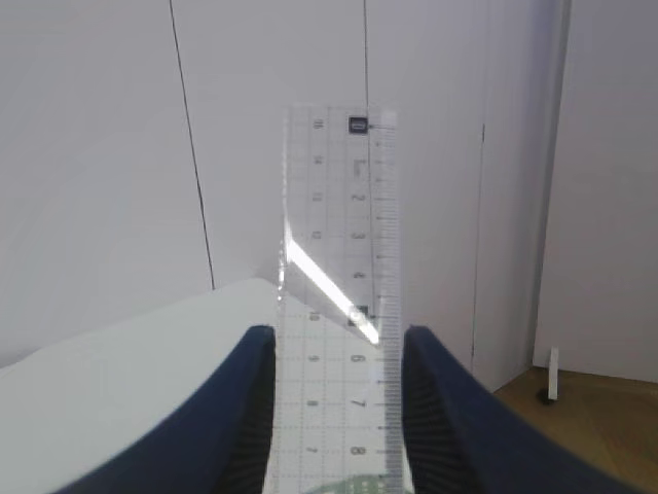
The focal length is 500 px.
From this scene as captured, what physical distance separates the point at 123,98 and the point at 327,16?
1.400 feet

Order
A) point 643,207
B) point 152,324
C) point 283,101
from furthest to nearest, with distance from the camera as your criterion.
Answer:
point 643,207
point 283,101
point 152,324

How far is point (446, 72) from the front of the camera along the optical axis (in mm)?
1238

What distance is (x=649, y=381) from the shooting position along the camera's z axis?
1634 mm

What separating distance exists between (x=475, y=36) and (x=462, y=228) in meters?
0.505

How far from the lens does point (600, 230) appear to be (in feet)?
5.029

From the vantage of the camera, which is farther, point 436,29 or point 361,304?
point 436,29

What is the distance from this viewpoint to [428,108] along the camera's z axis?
123.3 cm

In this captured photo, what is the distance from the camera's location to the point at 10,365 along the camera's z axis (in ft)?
2.568

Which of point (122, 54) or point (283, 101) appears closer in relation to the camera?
point (122, 54)

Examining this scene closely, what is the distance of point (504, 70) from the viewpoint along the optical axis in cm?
136.2

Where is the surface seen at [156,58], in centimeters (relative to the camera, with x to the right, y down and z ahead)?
(-27.8, -27.8, 82.2)

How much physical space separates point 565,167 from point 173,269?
1.181m

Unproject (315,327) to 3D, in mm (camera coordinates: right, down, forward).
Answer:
(-3, 24, 122)

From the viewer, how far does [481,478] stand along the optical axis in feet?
0.207

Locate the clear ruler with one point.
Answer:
(340,257)

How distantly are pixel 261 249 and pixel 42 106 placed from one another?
0.466 meters

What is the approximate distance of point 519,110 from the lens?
1.448m
